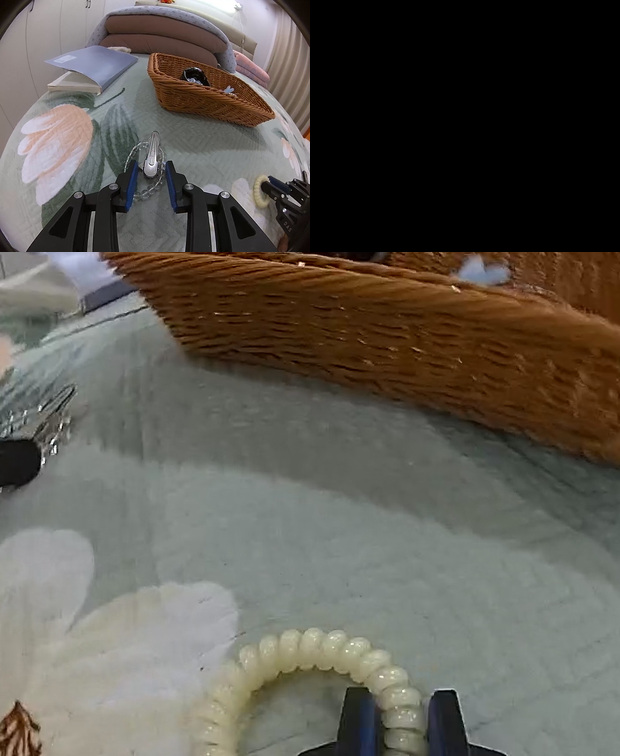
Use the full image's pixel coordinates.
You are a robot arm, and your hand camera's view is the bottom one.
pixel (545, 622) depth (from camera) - 14 cm.
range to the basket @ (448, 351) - 19 cm.
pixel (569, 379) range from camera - 16 cm.
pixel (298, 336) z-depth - 22 cm.
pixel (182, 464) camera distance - 20 cm.
